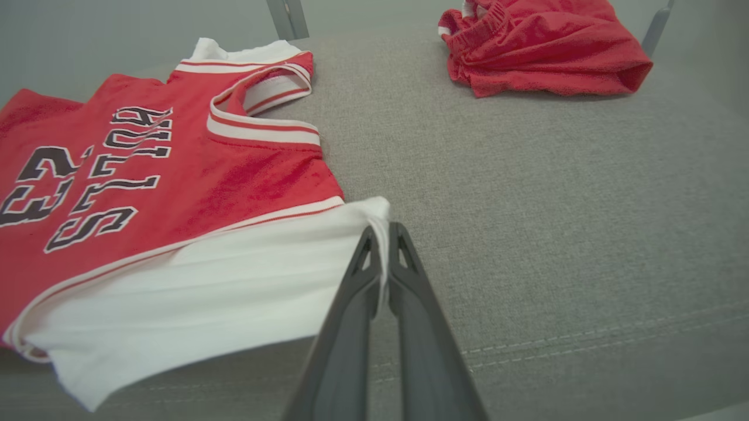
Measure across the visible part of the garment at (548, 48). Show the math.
Real size ≈ 15.1 cm
Opposite edges: (449, 48), (641, 48)
Size in the image = 641 - 449 = 192 px
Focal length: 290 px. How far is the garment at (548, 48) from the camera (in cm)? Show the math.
Distance from the camera = focal length * real size / size in the image = 290 * 15.1 / 192 = 22.8 cm
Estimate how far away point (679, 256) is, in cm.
15.2
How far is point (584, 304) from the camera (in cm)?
14.2
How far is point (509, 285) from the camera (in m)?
0.15
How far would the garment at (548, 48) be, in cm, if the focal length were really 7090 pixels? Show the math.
Distance from the camera = focal length * real size / size in the image = 7090 * 15.1 / 192 = 557.6 cm
